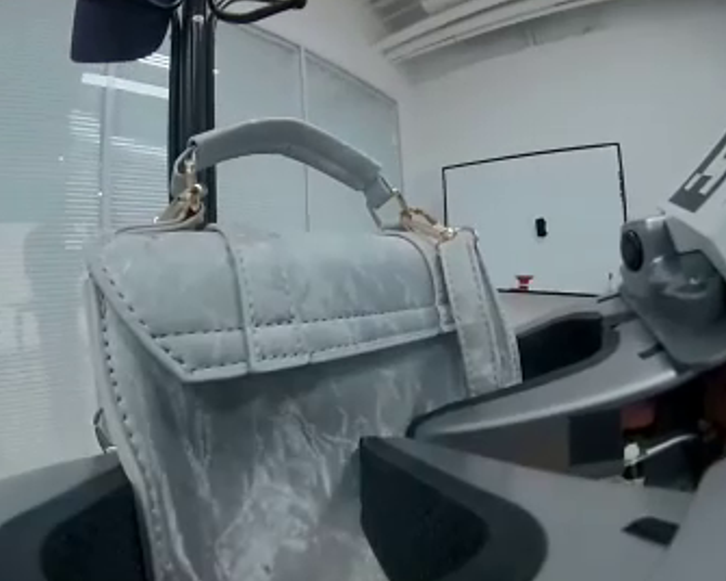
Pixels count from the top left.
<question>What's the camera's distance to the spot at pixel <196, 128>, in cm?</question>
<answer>29.8</answer>
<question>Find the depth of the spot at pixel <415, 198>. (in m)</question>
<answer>2.723</answer>
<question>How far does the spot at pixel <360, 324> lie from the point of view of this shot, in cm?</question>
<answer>10.3</answer>
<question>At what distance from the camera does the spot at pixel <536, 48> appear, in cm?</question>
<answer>214.5</answer>
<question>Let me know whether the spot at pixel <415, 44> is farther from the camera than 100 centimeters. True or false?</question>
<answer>true</answer>
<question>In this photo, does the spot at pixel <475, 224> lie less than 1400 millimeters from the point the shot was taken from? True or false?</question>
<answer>false</answer>
